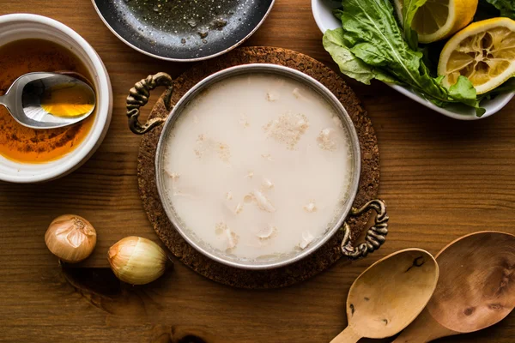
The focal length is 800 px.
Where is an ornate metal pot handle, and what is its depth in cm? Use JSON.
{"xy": [371, 234], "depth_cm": 68.9}
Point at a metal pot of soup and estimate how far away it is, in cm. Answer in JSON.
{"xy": [257, 166], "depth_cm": 71.9}
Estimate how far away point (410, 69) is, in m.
0.718
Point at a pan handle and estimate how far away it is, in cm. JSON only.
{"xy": [142, 99], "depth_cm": 68.0}
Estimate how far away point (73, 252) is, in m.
0.744
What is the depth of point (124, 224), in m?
0.767
